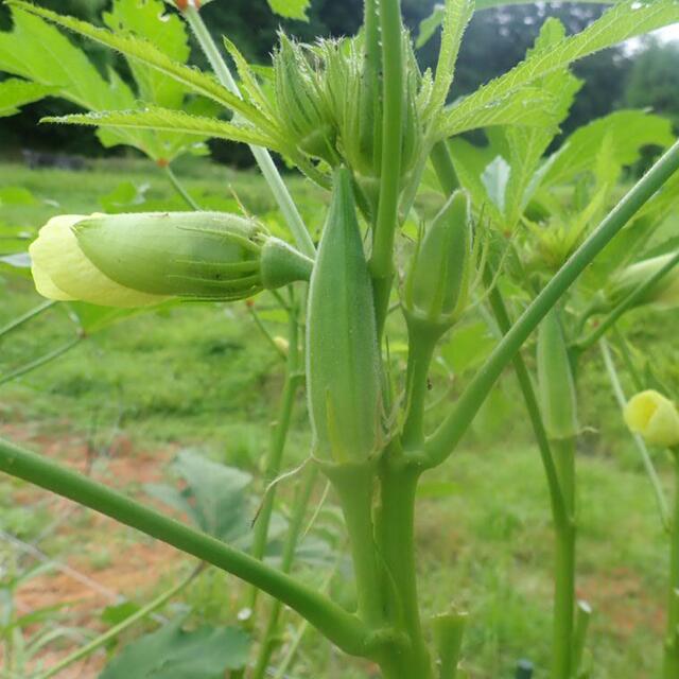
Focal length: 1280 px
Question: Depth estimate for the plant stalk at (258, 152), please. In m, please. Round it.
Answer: 0.44m

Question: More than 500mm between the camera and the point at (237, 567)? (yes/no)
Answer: No

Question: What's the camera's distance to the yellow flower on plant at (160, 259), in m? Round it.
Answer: 0.37m

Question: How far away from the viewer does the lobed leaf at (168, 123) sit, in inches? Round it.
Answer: 14in

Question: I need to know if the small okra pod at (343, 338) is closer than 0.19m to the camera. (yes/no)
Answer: No

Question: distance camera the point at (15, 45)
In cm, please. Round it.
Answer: 62cm

